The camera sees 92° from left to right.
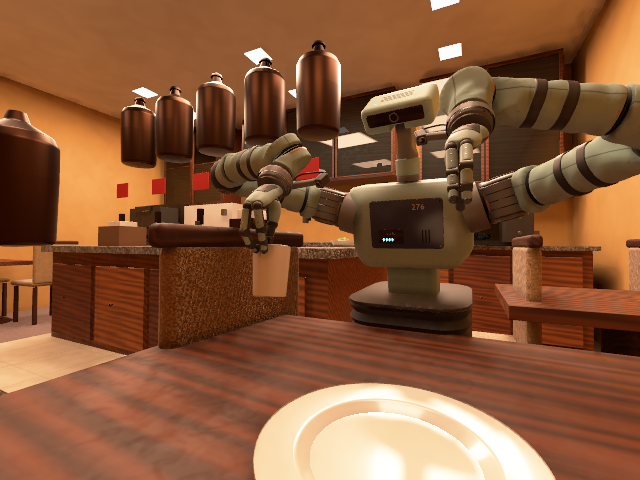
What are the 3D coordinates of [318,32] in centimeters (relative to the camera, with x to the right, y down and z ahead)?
(-1.6, -223.5, 333.9)

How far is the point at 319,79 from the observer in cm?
244.0

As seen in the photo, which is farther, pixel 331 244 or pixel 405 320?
pixel 331 244

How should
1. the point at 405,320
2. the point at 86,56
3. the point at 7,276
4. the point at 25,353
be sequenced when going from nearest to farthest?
the point at 405,320
the point at 25,353
the point at 86,56
the point at 7,276

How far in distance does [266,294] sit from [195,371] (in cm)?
17.3

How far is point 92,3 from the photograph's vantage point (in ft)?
9.684

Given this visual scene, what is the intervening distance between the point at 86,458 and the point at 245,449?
0.495 feet

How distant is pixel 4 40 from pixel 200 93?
260.9 cm

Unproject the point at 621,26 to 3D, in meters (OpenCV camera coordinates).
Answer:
(2.524, -1.788, 2.595)

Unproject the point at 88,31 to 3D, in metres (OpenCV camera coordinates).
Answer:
(-2.495, -2.247, 3.340)

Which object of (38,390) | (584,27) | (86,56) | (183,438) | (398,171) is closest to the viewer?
(183,438)

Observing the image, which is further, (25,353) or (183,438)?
(25,353)

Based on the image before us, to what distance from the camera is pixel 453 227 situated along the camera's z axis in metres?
0.770

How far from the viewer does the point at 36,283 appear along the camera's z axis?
3.648 metres

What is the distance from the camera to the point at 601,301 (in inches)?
46.12

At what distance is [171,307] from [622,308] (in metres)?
1.381

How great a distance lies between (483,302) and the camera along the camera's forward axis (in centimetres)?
307.7

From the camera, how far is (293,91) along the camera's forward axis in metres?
4.596

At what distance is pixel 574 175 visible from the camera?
1.814 ft

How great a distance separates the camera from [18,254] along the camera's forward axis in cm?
438.6

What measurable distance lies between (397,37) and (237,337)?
380.3cm

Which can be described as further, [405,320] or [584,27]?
[584,27]

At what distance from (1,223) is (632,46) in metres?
4.392
